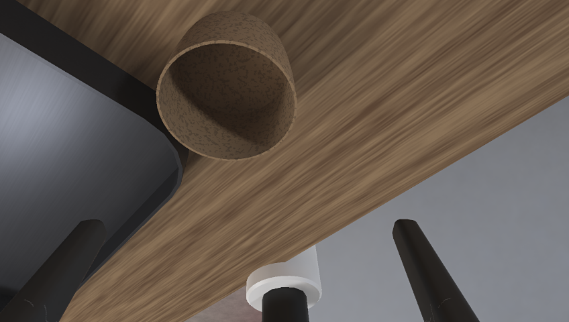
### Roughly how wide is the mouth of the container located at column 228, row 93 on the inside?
73 mm

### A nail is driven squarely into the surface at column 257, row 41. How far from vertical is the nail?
90°

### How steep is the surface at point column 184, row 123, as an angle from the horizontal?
89°

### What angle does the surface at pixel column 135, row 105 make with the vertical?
0°

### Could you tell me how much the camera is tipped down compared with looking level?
49°

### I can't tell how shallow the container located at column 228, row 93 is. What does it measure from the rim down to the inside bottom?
48 mm

